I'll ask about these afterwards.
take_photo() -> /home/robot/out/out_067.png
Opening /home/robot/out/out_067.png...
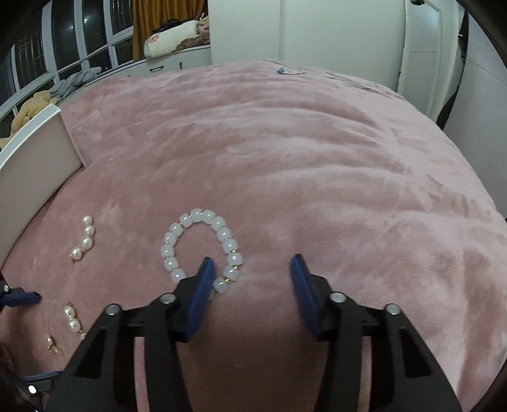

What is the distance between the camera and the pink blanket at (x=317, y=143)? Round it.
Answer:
8 in
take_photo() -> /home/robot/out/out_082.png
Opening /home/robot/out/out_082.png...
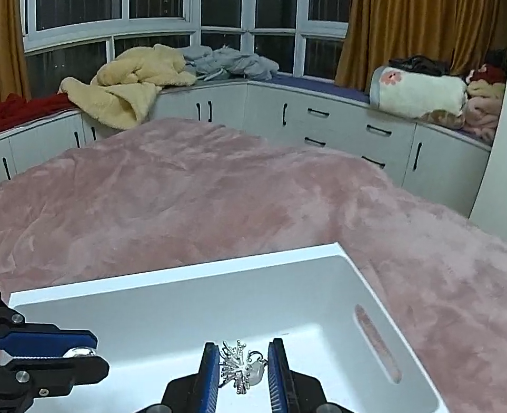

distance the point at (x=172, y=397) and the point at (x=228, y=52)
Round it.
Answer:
87 in
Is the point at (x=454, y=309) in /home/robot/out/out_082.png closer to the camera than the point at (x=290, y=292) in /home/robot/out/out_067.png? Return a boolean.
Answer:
false
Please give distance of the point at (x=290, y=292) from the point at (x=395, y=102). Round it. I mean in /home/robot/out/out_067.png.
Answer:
20 in
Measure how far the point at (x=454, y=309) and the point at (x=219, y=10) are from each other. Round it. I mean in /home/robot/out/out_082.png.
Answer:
105 in
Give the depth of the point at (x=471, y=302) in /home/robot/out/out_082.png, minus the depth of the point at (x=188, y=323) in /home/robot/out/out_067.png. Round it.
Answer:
12 in
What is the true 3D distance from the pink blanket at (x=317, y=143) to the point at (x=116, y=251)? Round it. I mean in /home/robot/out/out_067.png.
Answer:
9 in
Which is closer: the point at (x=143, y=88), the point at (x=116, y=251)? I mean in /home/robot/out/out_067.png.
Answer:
the point at (x=116, y=251)
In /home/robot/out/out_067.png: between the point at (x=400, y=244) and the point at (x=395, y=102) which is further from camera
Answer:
the point at (x=395, y=102)
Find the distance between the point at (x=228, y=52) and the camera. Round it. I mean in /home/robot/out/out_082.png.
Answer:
79 in
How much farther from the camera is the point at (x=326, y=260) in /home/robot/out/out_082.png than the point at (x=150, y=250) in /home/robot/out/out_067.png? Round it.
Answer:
6 in
